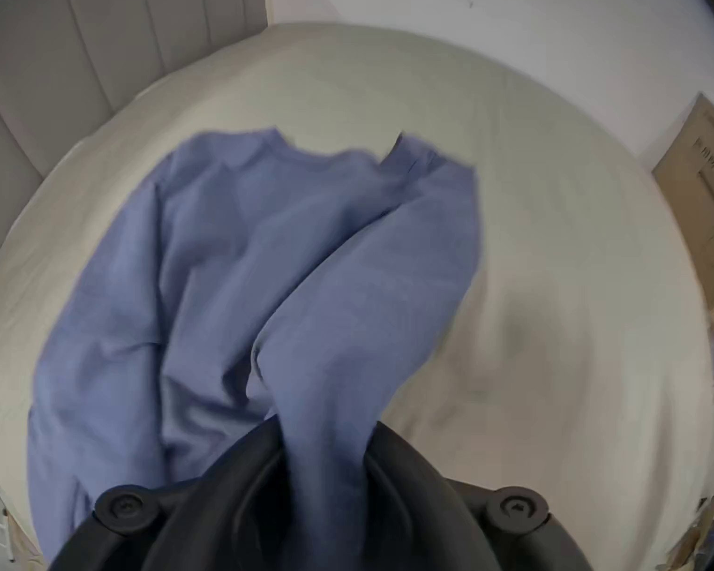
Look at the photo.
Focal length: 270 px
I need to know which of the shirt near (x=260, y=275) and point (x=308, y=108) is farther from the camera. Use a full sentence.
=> Checking the shirt near (x=260, y=275) against point (x=308, y=108), the farther from the camera turns out to be point (x=308, y=108).
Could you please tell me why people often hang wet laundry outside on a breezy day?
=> Moving air carries moisture away, so the laundry dries faster.
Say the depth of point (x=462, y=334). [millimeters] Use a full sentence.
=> Point (x=462, y=334) is at a depth of 160 millimetres.
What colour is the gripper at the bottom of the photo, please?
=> The gripper is black.
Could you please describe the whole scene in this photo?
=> A long-sleeved garment is laid out on a pale, cloth-covered surface, with one sleeve folded across it and held between the dark jaws of a gripper. A padded panel with vertical seams is at the upper left, and a plain wall is at the upper right. Part of a cardboard box shows at the right edge.
